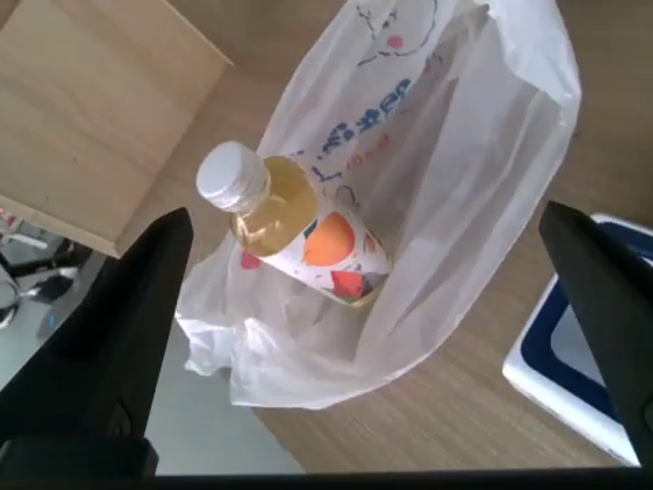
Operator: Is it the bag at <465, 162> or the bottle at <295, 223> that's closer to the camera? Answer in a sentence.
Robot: The nearer to the camera, of the bag at <465, 162> and the bottle at <295, 223>, is the bottle.
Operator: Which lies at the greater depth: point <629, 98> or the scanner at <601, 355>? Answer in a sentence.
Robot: Comparing how far point <629, 98> and the scanner at <601, 355> are from the camera, the farther is point <629, 98>.
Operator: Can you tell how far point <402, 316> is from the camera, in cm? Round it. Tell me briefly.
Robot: Point <402, 316> has a depth from the camera of 31 cm.
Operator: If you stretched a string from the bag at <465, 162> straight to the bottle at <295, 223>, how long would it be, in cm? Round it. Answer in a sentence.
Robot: The straight-line distance between the bag at <465, 162> and the bottle at <295, 223> is 16 cm.
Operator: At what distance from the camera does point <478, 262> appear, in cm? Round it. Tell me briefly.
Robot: The distance between the lens and point <478, 262> is 28 cm.
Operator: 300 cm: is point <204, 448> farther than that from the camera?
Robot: nope
